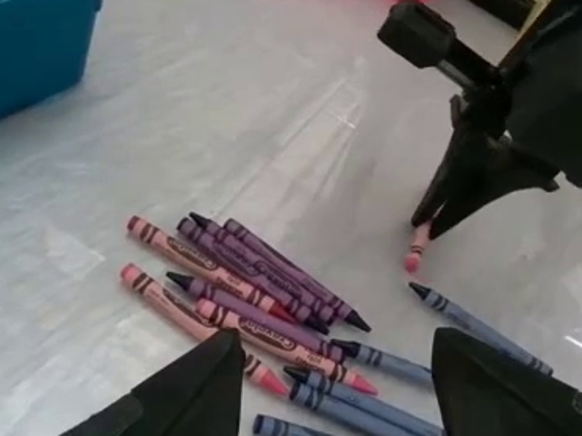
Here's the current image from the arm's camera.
<question>Two claims: the blue-grey paper-wrapped crayon at (271,427) is to the left of the blue crayon at (377,408), or the blue-grey paper-wrapped crayon at (271,427) is to the right of the blue crayon at (377,408), from the camera's view. Which direction appears in the false claim: left or right?</question>
<answer>Right.</answer>
<question>If the robot pushed the blue crayon at (377,408) sideways toward the blue-grey paper-wrapped crayon at (271,427), would it push to the left or right, as seen by the camera?</question>
<answer>Left.</answer>
